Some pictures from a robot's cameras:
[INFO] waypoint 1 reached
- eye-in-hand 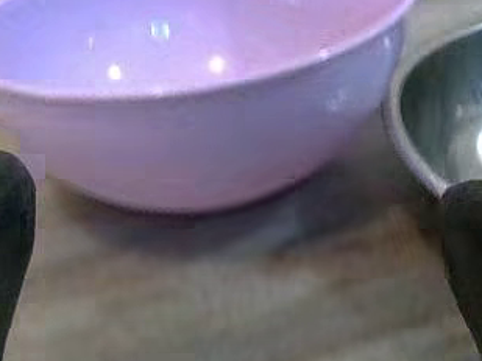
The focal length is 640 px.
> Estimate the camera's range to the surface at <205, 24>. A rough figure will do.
The range from the camera to the surface at <205, 24> is 251 mm.
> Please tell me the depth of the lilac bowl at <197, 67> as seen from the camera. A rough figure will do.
The z-distance from the camera to the lilac bowl at <197, 67> is 248 mm.
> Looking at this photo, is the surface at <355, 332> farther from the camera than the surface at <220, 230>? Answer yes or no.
no
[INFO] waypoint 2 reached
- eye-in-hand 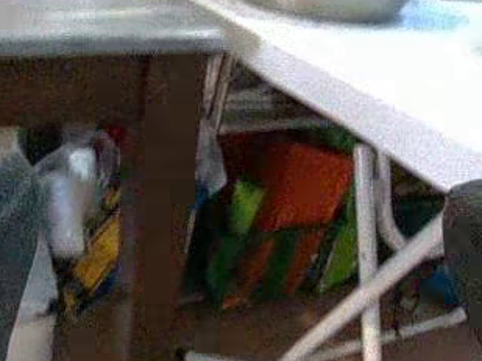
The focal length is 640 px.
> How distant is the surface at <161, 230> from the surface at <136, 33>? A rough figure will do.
Measured in 3D, the distance from the surface at <136, 33> to the surface at <161, 230> is 247 mm.
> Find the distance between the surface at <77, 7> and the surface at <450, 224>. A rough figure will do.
Straight-line distance, the surface at <77, 7> to the surface at <450, 224>: 582 mm.
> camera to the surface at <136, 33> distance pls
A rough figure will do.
The range from the camera to the surface at <136, 33> is 562 mm.
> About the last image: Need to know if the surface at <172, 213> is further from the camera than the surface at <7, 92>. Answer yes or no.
yes
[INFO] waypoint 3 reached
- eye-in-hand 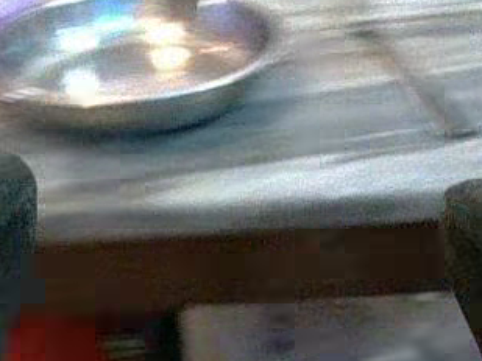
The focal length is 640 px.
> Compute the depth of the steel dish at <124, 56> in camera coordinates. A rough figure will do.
The image puts the steel dish at <124, 56> at a depth of 354 mm.
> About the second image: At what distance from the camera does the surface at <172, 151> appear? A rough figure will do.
The surface at <172, 151> lies at roughly 669 mm from the camera.
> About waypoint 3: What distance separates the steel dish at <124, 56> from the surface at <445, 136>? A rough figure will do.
The 3D distance between the steel dish at <124, 56> and the surface at <445, 136> comes to 178 mm.
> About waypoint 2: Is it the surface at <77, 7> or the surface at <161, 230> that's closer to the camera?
In the depth comparison of the surface at <77, 7> and the surface at <161, 230>, the closer one is the surface at <77, 7>.
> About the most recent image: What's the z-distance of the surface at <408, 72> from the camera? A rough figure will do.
The distance between the camera and the surface at <408, 72> comes out to 346 mm.
